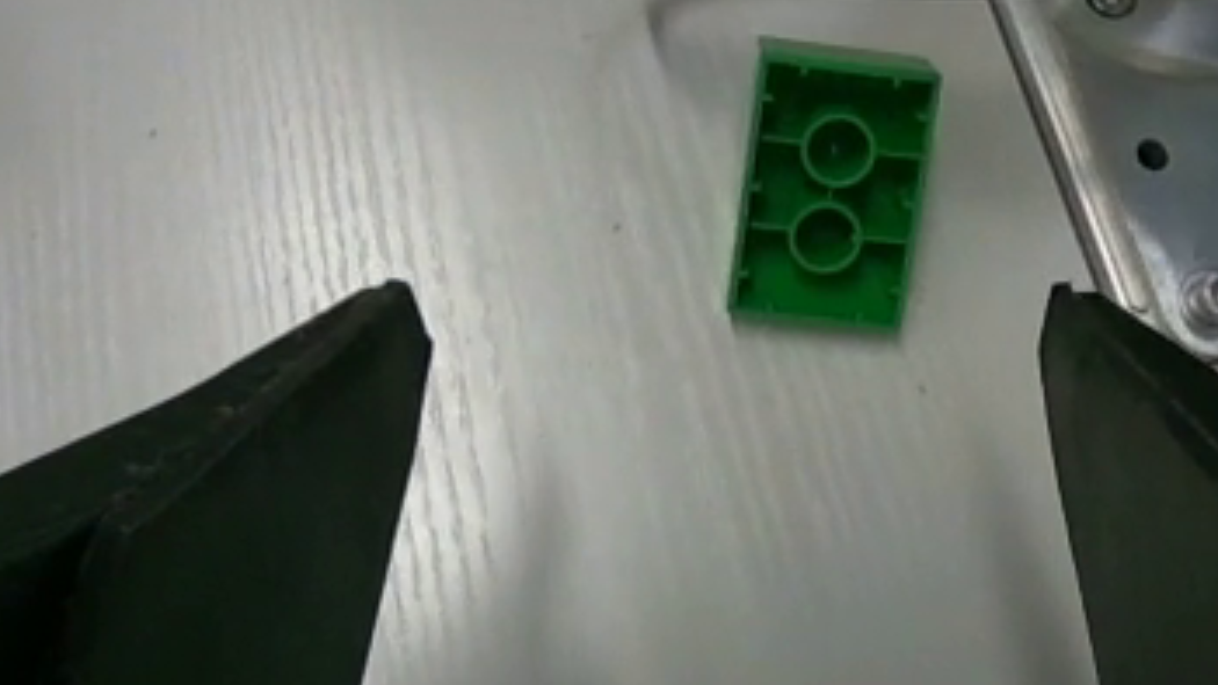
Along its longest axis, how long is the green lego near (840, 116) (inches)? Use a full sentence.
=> The longest measurement of the green lego near (840, 116) is around 1.9 in.
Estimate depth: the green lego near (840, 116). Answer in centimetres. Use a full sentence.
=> The depth of the green lego near (840, 116) is 23.9 cm.
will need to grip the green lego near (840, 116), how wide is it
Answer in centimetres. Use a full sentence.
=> The green lego near (840, 116) is roughly 3.2 cm across.
